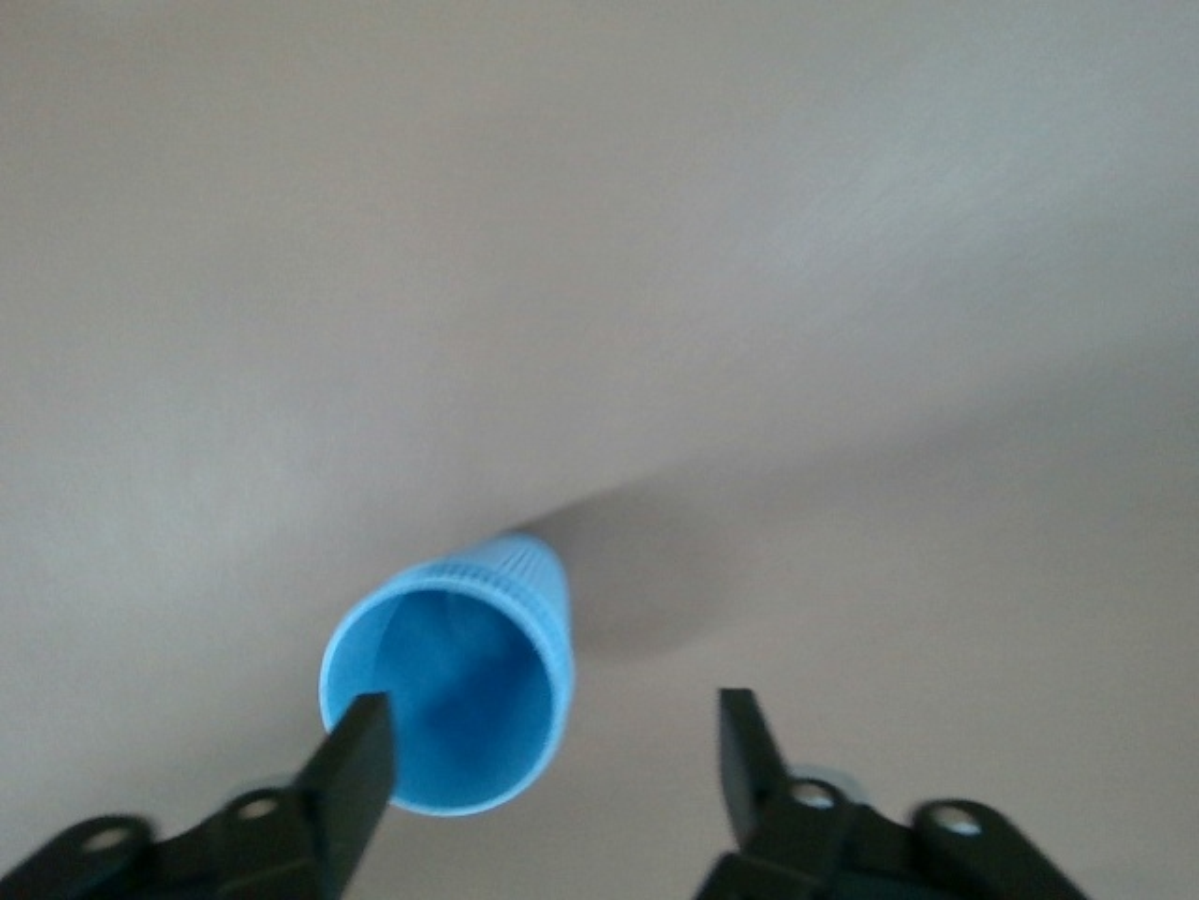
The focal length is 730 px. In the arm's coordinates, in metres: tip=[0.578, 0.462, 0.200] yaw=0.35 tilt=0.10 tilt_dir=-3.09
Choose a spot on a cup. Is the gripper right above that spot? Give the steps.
Cup: at (452, 685)
Spot straight below the gripper: (615, 538)
Error right in the picture ≈ -0.068 m
Error up in the picture ≈ -0.055 m
Picture right, in the arm's axes = (cos(yaw), sin(yaw)) = (cos(0.35), sin(0.35)) = (0.939, 0.343)
Picture up, in the arm's axes = (-sin(yaw), cos(yaw)) = (-0.343, 0.939)
Move = error right × picture right + error up × picture up = -0.068 × (0.939, 0.343) + (-0.055) × (-0.343, 0.939) = (-0.045, -0.075) m
Goal = tip + move = (0.578, 0.462) + (-0.045, -0.075) = (0.533, 0.387) m
Length of the move = √((-0.045)² + (-0.075)²) = 0.087 m
Lined up (within 0.02 m)? 0.087 ≥ 0.02, so no
